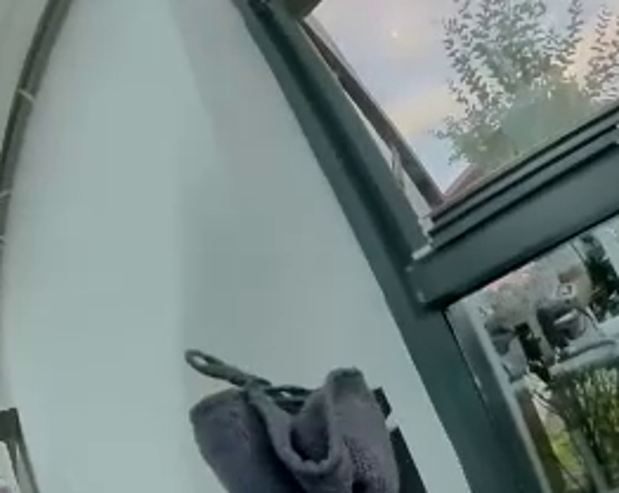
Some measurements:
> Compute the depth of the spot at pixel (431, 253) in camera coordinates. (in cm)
Approximately 53.6 centimeters.
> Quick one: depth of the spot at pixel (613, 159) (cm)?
About 39.1 centimeters.
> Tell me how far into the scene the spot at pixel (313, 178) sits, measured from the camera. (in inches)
Roughly 22.9 inches.
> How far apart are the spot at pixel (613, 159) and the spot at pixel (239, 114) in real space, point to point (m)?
About 0.507 meters apart.
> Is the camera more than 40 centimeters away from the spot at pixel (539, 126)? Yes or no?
yes
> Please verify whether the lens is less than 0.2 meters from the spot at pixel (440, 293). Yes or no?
no
